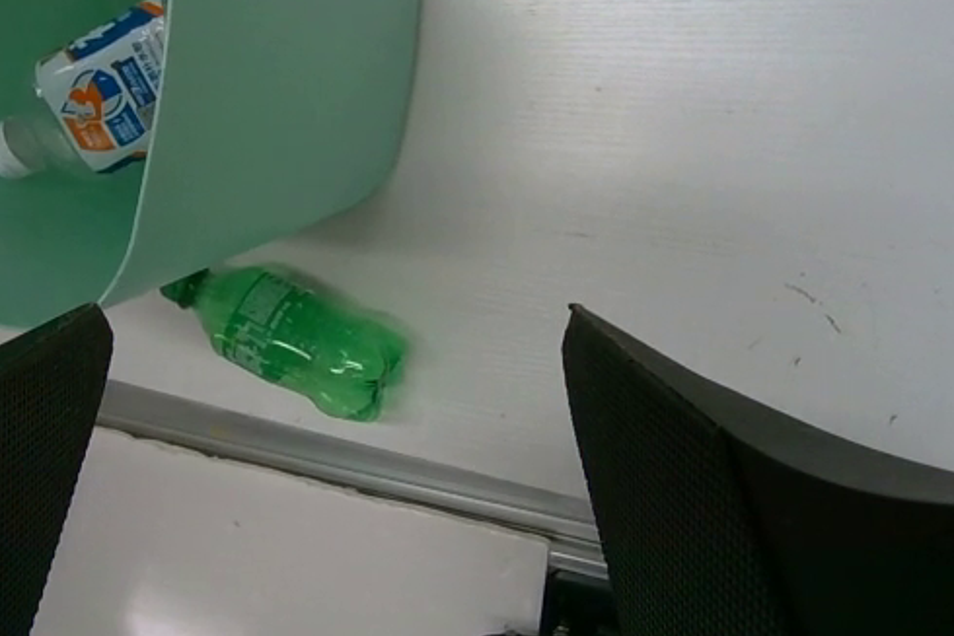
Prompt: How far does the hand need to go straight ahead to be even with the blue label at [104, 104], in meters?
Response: Around 0.187 m forward.

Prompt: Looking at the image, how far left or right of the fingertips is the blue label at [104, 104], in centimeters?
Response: Close to 11.6 cm left.

